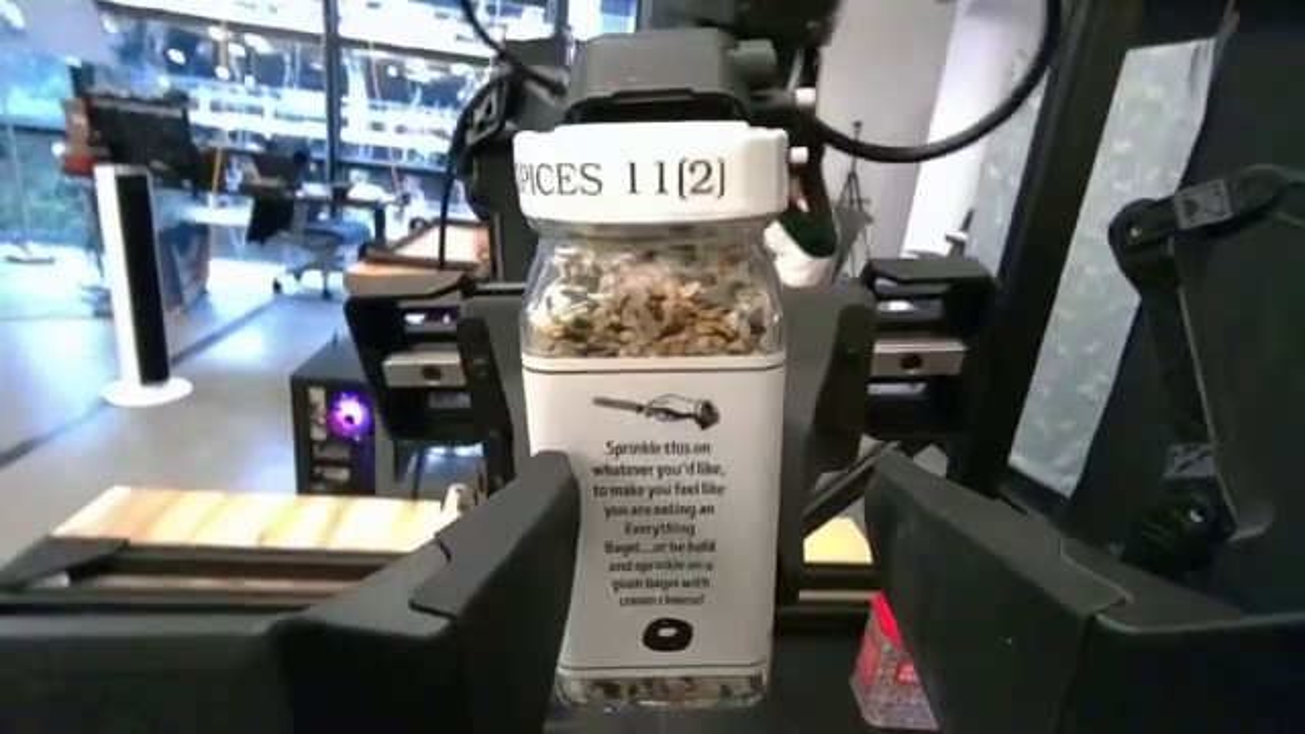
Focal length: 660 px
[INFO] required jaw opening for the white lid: 14 mm.
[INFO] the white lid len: 43 mm.
